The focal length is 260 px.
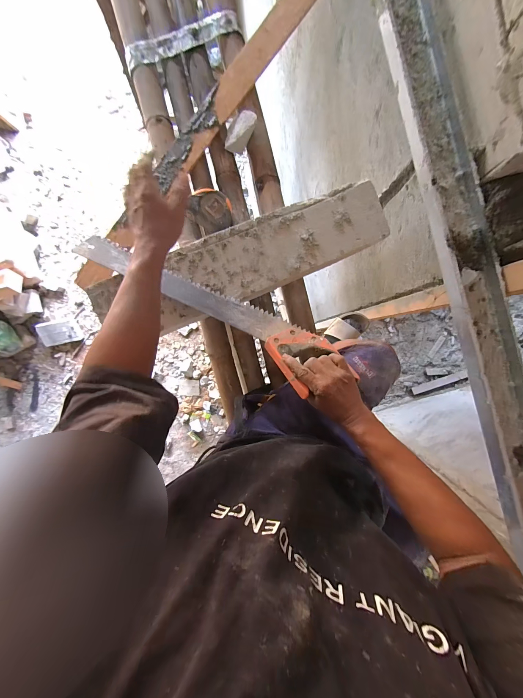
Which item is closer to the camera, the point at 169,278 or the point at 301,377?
the point at 301,377

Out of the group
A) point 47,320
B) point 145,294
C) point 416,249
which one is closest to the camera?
point 145,294

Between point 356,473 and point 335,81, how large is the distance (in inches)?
42.84

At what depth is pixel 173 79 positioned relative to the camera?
1.855ft

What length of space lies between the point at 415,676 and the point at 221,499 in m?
0.172

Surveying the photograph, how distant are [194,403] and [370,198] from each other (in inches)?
88.05

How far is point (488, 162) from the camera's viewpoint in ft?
1.376

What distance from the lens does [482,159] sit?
429mm

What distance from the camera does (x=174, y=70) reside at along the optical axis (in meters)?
0.566

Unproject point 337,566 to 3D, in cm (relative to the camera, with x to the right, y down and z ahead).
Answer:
(6.9, 19.6, 23.5)

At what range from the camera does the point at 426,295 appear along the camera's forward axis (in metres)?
0.632

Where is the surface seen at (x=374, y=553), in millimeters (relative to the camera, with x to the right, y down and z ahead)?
(114, 205, 262)

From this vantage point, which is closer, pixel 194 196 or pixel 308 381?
pixel 308 381

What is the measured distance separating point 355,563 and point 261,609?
131mm

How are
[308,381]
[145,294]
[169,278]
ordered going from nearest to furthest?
[145,294] < [308,381] < [169,278]

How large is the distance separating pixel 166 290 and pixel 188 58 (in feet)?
1.728

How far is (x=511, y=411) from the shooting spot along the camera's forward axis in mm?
464

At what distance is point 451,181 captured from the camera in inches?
17.87

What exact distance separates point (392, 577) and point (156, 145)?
0.806 meters

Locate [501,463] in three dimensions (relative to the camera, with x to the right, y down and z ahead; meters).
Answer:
(0.404, 0.194, 0.440)

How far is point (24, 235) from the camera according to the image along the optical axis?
2.110m

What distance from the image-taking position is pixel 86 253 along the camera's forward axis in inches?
18.91

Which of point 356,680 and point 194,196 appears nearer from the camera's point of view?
point 356,680
